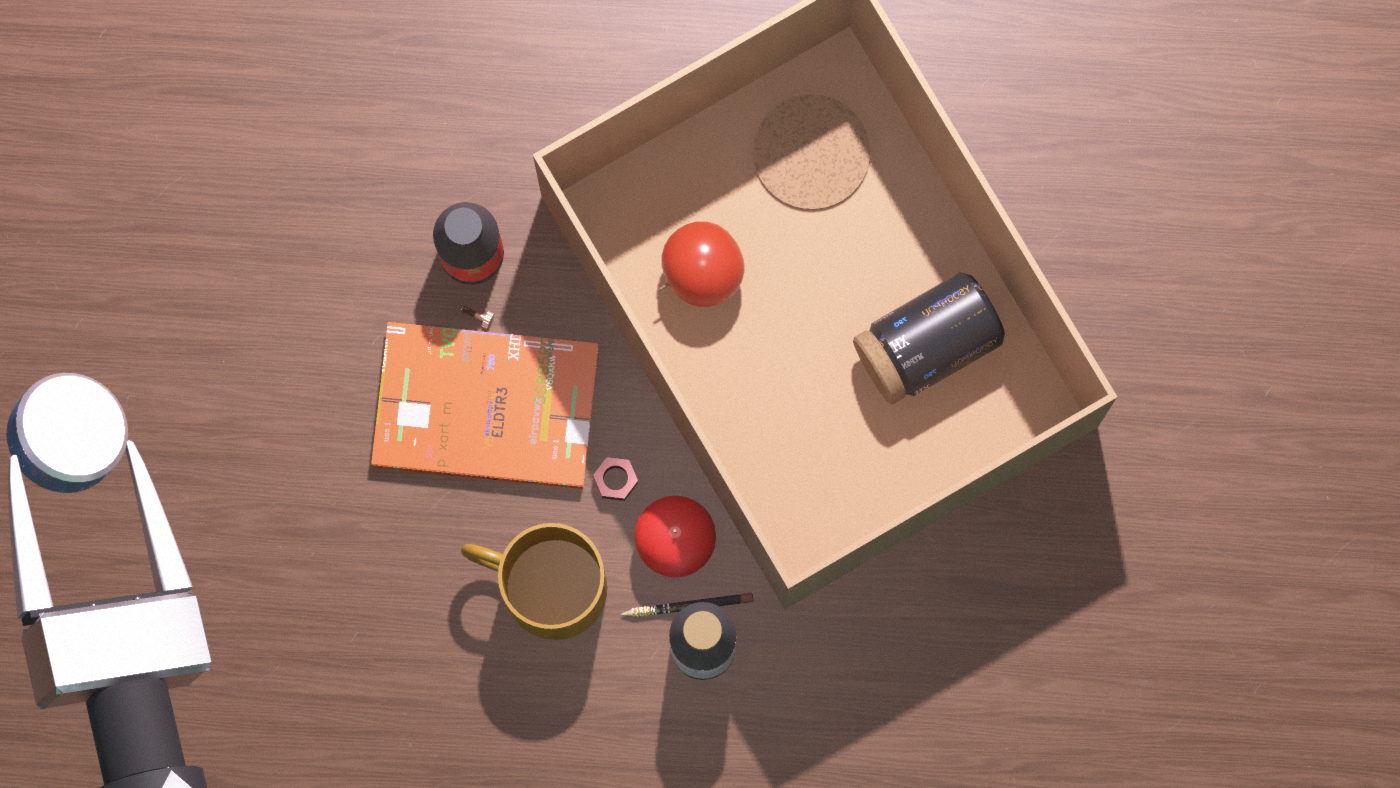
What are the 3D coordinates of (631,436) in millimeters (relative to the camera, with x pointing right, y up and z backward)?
(-57, -35, -3472)

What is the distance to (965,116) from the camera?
3.511 metres

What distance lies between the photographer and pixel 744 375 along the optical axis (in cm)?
347.6

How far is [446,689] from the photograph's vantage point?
135.49 inches

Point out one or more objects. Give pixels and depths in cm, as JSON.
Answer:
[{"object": "can", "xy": [67, 432], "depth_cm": 308.9}, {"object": "pen", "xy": [682, 605], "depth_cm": 344.3}]

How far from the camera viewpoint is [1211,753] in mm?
3432

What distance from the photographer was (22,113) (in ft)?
11.528

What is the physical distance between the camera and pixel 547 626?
10.990 ft

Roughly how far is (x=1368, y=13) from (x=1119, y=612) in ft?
1.797

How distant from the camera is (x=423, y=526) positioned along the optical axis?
11.356ft

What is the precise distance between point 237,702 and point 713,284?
0.518 meters

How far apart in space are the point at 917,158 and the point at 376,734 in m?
0.654

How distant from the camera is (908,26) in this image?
352.2 centimetres

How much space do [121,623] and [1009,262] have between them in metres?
0.807

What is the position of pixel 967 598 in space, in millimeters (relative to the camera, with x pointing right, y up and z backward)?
(220, -168, -3451)
